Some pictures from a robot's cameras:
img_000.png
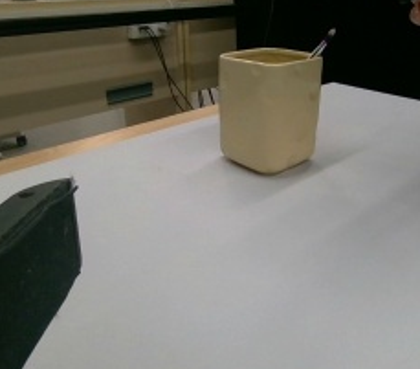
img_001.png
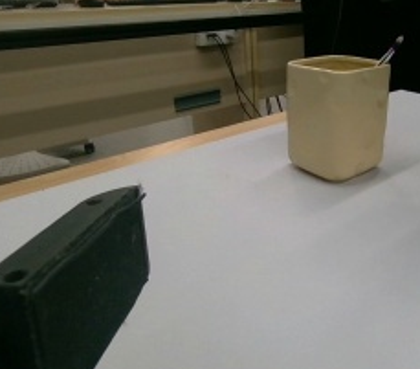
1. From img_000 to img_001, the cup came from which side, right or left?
Left.
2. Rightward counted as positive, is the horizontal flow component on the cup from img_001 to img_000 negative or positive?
Negative.
